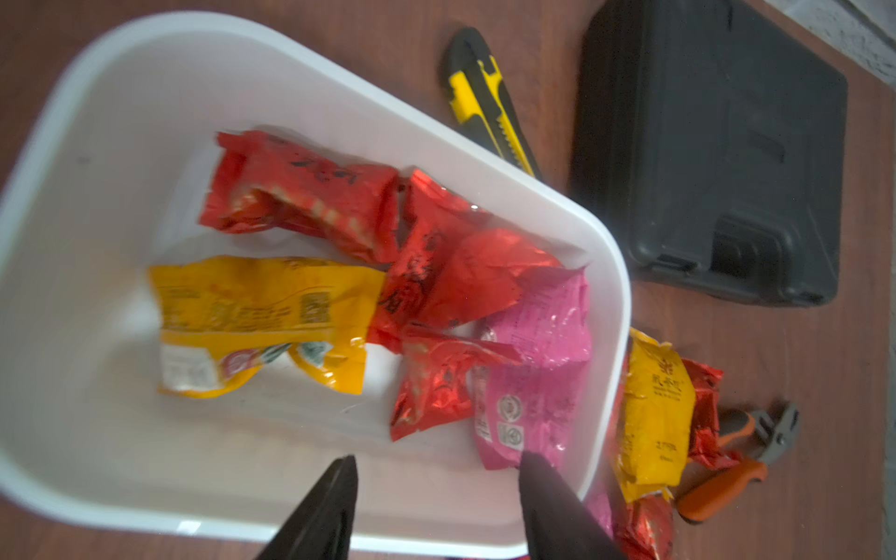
Query: If the pink sachet seen at (533, 388) were spun around to face directly away from the yellow sachet seen at (262, 310), which side of the picture would it be facing, right or left?
A: right B: left
Result: A: right
Query: Going left to right through the image, is the yellow sachet seen at (262, 310) the first of the yellow sachet seen at (262, 310) and the pink sachet seen at (533, 388) you would count?
A: no B: yes
Result: B: yes
